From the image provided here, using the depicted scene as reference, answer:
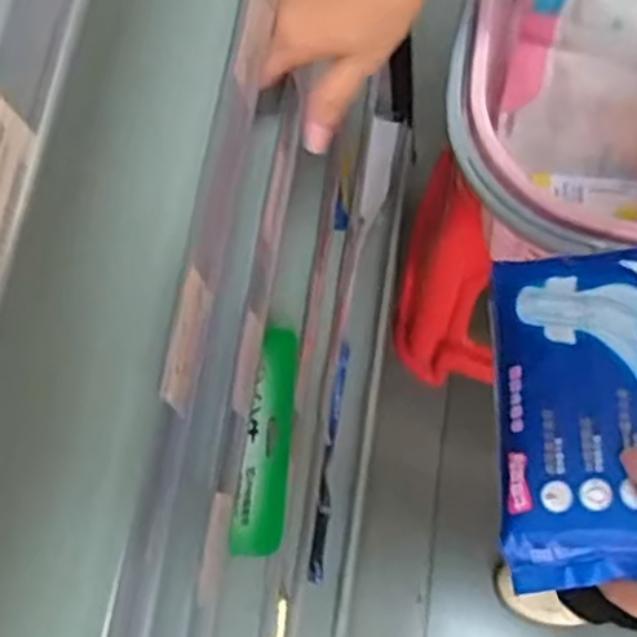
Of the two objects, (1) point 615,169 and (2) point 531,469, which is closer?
(2) point 531,469

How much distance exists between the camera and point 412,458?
1116mm

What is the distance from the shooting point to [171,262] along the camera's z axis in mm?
388

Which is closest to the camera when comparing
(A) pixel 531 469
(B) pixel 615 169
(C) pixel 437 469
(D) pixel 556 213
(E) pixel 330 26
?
(A) pixel 531 469

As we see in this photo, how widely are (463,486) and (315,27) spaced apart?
31.17 inches

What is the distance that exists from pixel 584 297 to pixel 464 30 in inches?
9.87

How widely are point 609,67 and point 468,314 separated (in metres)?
0.409

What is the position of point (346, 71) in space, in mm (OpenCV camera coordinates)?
(16, -128, 458)

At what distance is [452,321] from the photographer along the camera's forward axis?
3.478 feet

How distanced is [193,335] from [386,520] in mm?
792

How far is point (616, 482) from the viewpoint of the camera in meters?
0.374

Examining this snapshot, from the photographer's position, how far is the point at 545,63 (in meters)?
0.696

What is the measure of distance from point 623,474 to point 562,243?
17.7 cm

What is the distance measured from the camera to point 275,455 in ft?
2.088

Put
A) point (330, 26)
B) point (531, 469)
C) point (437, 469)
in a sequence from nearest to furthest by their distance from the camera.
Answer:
1. point (531, 469)
2. point (330, 26)
3. point (437, 469)

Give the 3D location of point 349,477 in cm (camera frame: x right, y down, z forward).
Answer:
(3.9, 18.6, 104.6)

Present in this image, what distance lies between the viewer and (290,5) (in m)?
0.440

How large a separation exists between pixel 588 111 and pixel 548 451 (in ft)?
1.280

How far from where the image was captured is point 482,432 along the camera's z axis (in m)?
1.127

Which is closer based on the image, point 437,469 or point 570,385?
point 570,385

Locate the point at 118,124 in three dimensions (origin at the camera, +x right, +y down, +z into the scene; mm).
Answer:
(-79, -78, 360)

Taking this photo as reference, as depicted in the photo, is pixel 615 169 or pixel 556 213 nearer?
pixel 556 213

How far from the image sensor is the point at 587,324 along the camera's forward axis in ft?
1.323
